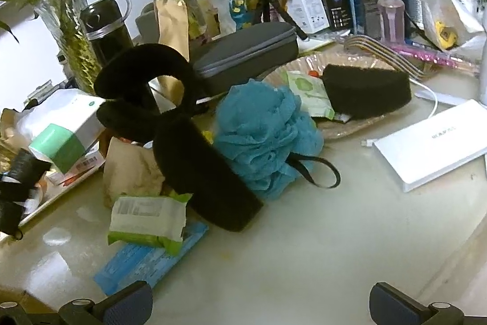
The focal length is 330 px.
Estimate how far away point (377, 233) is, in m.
0.321
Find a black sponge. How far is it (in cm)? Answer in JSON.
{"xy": [364, 91], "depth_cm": 40.2}
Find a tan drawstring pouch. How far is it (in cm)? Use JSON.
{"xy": [129, 166], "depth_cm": 39.0}
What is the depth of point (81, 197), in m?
0.466
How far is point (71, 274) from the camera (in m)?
0.365
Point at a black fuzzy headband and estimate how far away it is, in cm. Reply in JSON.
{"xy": [187, 144], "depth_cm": 32.5}
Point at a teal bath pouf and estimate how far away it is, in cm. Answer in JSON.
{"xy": [267, 135], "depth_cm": 33.0}
